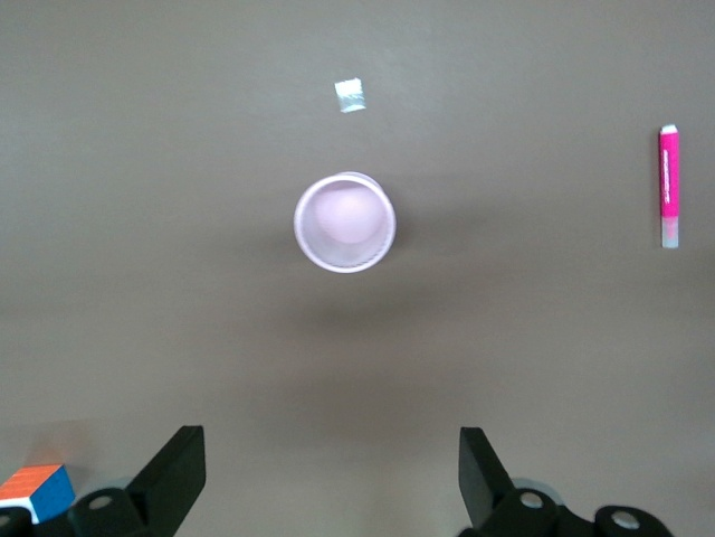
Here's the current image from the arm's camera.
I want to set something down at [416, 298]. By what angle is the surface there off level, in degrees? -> 0
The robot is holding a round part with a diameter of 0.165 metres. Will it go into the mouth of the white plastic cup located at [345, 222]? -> No.
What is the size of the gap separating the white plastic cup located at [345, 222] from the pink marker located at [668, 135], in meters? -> 0.289
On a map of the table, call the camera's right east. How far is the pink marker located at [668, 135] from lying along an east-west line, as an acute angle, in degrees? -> 77
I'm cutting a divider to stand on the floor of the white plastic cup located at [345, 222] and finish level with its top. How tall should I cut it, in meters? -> 0.091
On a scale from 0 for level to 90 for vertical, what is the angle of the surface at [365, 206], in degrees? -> 3
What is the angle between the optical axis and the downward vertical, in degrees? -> 16
